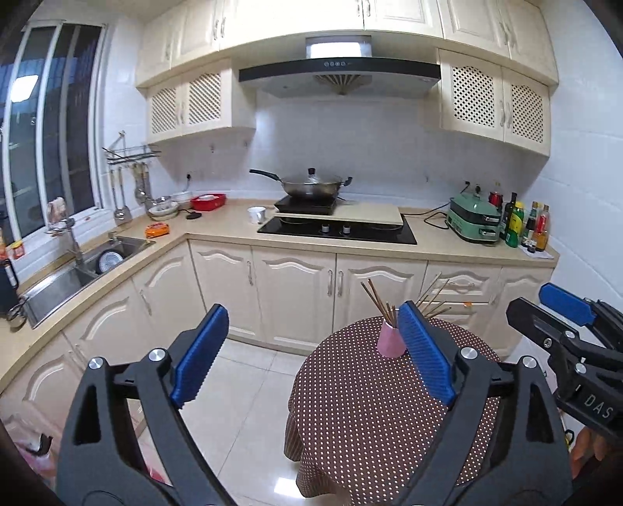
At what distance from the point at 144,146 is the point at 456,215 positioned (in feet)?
6.51

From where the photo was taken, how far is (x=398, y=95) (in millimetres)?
1142

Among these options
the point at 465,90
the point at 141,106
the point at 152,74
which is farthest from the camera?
the point at 141,106

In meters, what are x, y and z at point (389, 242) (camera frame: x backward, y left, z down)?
(-0.999, -0.328, 0.010)

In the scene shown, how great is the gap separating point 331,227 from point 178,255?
78.5 centimetres

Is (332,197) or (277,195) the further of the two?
(277,195)

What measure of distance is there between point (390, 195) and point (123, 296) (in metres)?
1.50

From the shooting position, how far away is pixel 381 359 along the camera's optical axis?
534 mm

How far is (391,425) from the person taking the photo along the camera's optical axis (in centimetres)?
35.8

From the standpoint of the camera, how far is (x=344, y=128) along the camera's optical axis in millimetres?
1305

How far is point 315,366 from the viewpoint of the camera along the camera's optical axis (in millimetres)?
522

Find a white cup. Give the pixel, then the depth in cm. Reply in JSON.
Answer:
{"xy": [256, 214], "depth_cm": 120.2}

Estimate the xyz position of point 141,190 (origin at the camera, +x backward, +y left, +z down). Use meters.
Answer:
(-1.299, 1.161, -0.339)

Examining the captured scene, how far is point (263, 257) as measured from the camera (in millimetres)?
1091

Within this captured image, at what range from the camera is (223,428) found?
834 millimetres

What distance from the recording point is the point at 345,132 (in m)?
1.31

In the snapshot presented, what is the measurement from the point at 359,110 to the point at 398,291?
102.0 cm

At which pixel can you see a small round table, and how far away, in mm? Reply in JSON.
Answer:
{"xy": [370, 408], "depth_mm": 405}

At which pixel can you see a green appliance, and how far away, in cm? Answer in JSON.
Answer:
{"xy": [472, 219], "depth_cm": 94.6}

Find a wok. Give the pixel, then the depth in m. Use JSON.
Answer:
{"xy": [311, 185], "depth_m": 1.115}

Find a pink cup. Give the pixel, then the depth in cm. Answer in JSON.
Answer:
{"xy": [390, 343], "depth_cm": 51.8}

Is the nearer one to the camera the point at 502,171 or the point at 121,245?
the point at 121,245

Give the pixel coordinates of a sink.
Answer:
[78, 272]
